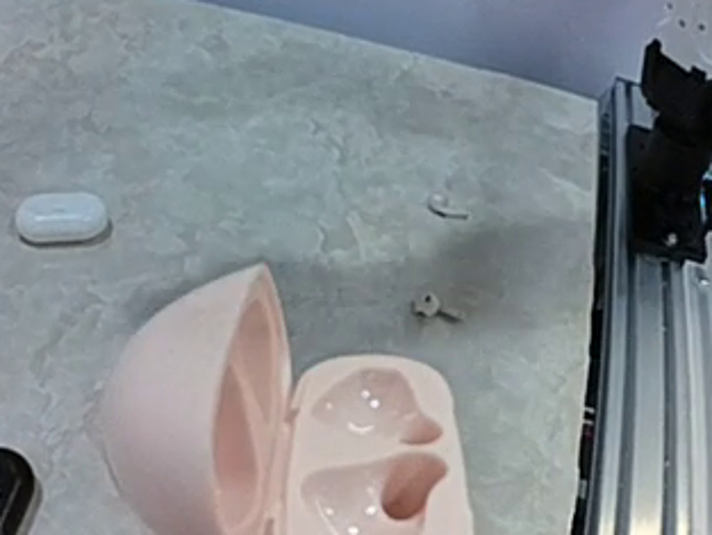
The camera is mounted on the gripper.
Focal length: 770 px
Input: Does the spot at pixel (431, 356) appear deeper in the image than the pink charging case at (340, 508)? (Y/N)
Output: Y
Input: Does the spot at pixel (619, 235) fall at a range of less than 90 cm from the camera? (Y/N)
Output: Y
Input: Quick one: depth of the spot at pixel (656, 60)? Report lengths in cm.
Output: 57.2 cm
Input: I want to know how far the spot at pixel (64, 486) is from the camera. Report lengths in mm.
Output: 386 mm
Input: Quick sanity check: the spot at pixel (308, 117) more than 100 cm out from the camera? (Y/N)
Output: N
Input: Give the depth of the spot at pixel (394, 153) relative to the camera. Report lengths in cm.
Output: 66.1 cm
